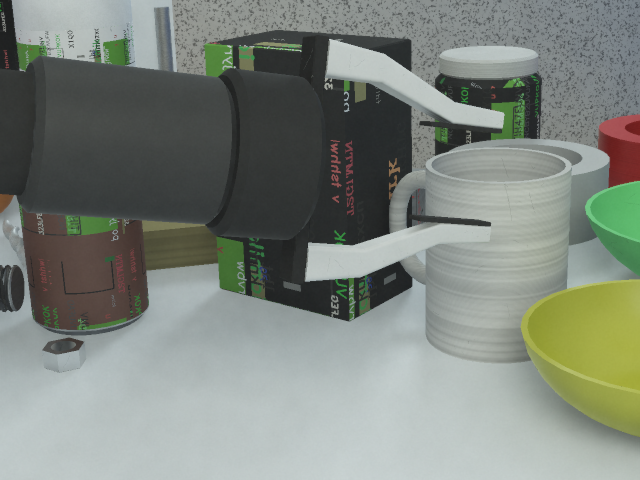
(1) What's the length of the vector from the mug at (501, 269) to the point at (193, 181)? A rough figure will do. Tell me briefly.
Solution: It's about 7 inches.
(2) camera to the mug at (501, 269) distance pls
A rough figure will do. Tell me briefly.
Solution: I'd estimate 21 inches.
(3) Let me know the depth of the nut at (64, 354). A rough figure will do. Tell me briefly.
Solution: 22 inches.
